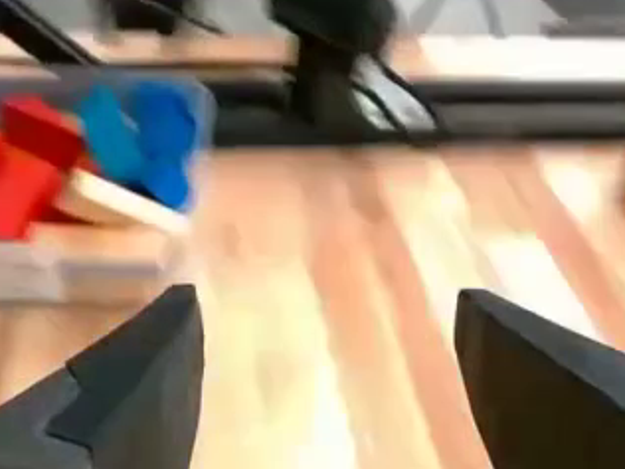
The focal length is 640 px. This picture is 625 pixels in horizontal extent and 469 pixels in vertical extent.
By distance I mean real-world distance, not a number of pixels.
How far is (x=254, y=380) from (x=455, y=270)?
16.4 cm

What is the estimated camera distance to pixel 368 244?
0.449 meters

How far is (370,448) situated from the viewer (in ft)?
1.127

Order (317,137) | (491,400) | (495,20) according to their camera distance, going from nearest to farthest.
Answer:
(491,400), (317,137), (495,20)

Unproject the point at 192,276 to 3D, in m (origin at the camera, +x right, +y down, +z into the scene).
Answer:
(-0.076, 0.026, 0.406)

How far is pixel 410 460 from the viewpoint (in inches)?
13.44

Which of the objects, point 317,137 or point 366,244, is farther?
point 317,137

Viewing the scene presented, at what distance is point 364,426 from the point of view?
0.351 m

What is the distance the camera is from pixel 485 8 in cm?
280.3

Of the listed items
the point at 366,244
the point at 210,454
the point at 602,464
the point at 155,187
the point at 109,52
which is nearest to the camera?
the point at 602,464

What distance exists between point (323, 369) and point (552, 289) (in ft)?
0.572

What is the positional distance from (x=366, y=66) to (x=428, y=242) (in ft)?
0.548

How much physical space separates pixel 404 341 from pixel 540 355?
0.320 meters

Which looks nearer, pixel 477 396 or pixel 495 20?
pixel 477 396

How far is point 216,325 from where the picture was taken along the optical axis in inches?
15.06

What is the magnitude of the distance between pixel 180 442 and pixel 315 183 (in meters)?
0.404

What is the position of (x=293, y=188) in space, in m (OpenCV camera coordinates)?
(-0.015, -0.034, 0.478)

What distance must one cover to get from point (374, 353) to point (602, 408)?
320mm

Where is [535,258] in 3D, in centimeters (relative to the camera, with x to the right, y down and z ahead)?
(15.5, 1.6, 46.2)

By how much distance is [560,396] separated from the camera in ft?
0.251

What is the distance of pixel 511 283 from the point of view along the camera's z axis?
0.441m

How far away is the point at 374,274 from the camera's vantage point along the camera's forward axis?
0.430 m
